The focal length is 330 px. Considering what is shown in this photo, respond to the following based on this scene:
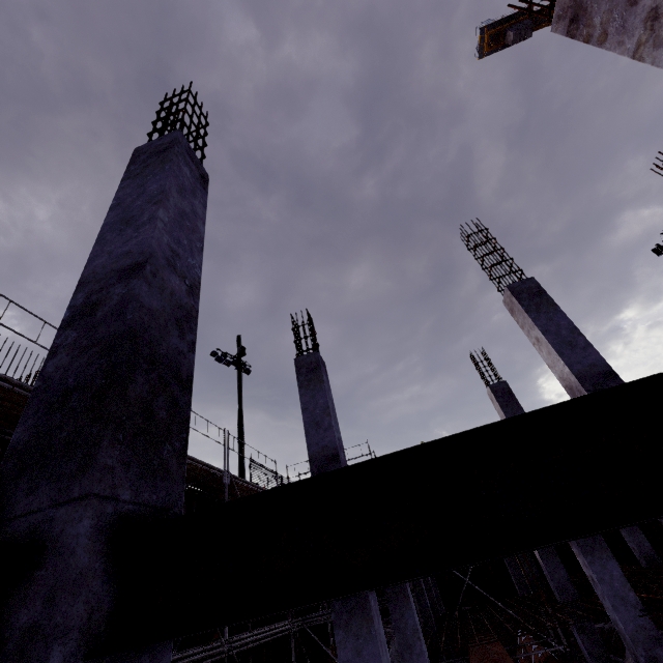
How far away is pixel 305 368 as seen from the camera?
756 cm

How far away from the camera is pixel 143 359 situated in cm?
196

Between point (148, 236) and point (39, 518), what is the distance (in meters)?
1.91

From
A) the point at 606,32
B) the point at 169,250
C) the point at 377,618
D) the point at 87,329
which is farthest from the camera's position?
the point at 377,618

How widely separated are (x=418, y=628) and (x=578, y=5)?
464 inches

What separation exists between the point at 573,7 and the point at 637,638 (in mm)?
11418

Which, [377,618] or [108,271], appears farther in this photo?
[377,618]

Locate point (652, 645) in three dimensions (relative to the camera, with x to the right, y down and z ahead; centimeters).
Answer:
(681, 668, 704)

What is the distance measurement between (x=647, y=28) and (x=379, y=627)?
24.9 feet

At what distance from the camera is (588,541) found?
824 cm

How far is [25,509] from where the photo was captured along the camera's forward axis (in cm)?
144

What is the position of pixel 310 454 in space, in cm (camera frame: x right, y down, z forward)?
(-41, 237, 639)

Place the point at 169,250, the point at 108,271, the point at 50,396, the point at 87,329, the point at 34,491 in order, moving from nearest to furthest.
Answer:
1. the point at 34,491
2. the point at 50,396
3. the point at 87,329
4. the point at 108,271
5. the point at 169,250

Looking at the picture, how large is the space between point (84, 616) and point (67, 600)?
10 cm

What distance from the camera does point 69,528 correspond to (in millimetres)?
1320

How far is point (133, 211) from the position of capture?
2.89 m

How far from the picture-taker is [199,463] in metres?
9.37

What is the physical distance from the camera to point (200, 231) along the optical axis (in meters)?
3.43

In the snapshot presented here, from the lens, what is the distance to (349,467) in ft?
4.15

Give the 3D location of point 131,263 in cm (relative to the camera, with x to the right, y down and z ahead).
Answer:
(-144, -49, 239)

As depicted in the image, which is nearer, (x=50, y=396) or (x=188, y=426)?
(x=50, y=396)

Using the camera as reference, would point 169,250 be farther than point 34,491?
Yes

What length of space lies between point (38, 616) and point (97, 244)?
2.48m
